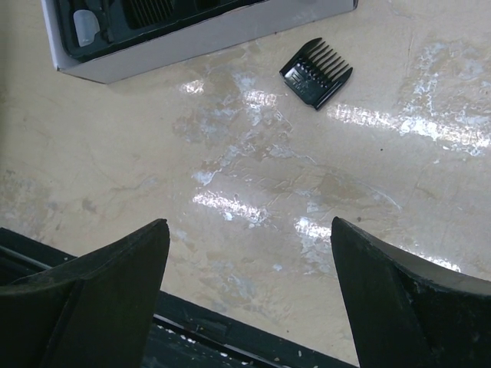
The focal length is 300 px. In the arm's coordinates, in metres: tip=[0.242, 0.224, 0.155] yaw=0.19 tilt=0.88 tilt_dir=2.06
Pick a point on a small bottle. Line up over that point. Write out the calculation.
Small bottle: pixel (87, 27)
Where the gripper would land: (300, 201)
Offset right in the image ≈ -0.188 m
Offset up in the image ≈ 0.161 m
Image right, in the arm's axes = (cos(yaw), sin(yaw)) = (cos(0.19), sin(0.19)) = (0.982, 0.189)
Image up, in the arm's axes = (-sin(yaw), cos(yaw)) = (-0.189, 0.982)
Move = offset right · image right + offset up · image up = -0.188 · (0.982, 0.189) + 0.161 · (-0.189, 0.982) = (-0.215, 0.123) m
Target = tip + move = (0.242, 0.224) + (-0.215, 0.123) = (0.027, 0.347) m
Distance to move = √((-0.215)² + 0.123²) = 0.248 m
Lined up before moving (within 0.02 m)? 0.248 ≥ 0.02, so no
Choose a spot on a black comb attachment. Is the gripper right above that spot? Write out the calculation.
Black comb attachment: pixel (316, 73)
Where the gripper would land: (300, 201)
Offset right in the image ≈ 0.015 m
Offset up in the image ≈ 0.112 m
Image right, in the arm's axes = (cos(yaw), sin(yaw)) = (cos(0.19), sin(0.19)) = (0.982, 0.189)
Image up, in the arm's axes = (-sin(yaw), cos(yaw)) = (-0.189, 0.982)
Move = offset right · image right + offset up · image up = 0.015 · (0.982, 0.189) + 0.112 · (-0.189, 0.982) = (-0.006, 0.113) m
Target = tip + move = (0.242, 0.224) + (-0.006, 0.113) = (0.236, 0.337) m
Distance to move = √((-0.006)² + 0.113²) = 0.113 m
Lined up (within 0.02 m)? 0.113 ≥ 0.02, so no
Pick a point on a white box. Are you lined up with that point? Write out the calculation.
White box: pixel (251, 22)
Where the gripper would land: (300, 201)
Offset right in the image ≈ -0.035 m
Offset up in the image ≈ 0.151 m
Image right, in the arm's axes = (cos(yaw), sin(yaw)) = (cos(0.19), sin(0.19)) = (0.982, 0.189)
Image up, in the arm's axes = (-sin(yaw), cos(yaw)) = (-0.189, 0.982)
Move = offset right · image right + offset up · image up = -0.035 · (0.982, 0.189) + 0.151 · (-0.189, 0.982) = (-0.063, 0.142) m
Target = tip + move = (0.242, 0.224) + (-0.063, 0.142) = (0.179, 0.366) m
Distance to move = √((-0.063)² + 0.142²) = 0.155 m
Lined up (within 0.02 m)? 0.155 ≥ 0.02, so no
